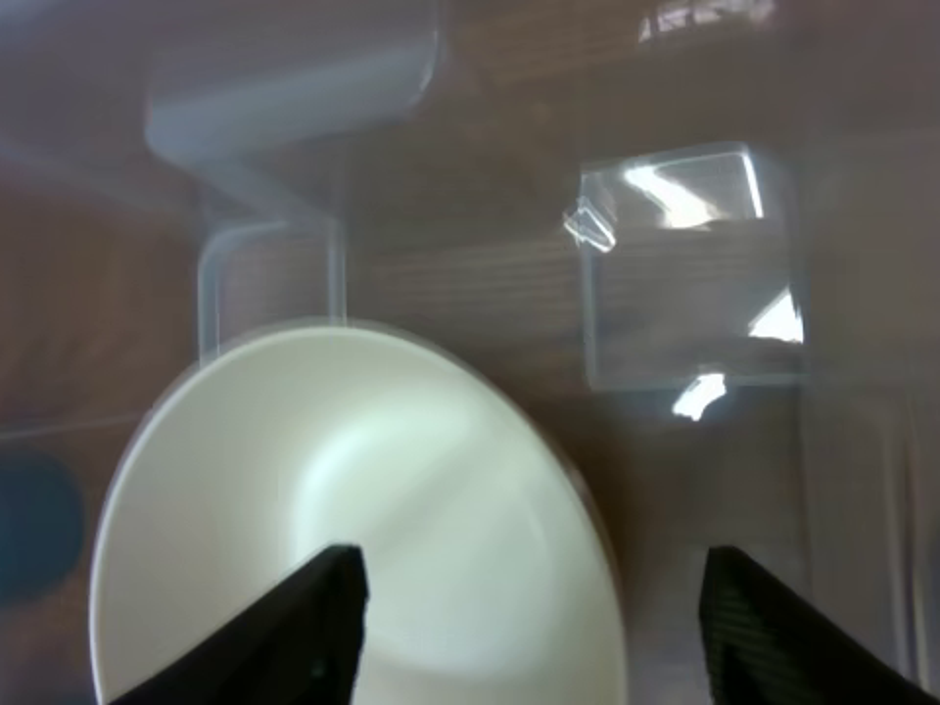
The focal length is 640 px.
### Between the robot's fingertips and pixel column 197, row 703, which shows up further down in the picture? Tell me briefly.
In the picture, pixel column 197, row 703 appears further down.

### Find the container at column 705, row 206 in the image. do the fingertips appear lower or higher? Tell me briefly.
In the image, the fingertips appear lower than the container at column 705, row 206.

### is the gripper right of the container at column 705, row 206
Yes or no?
No

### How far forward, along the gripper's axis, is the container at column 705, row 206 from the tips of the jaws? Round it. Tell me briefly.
The axial distance from the jaws to the container at column 705, row 206 is 14 centimeters.

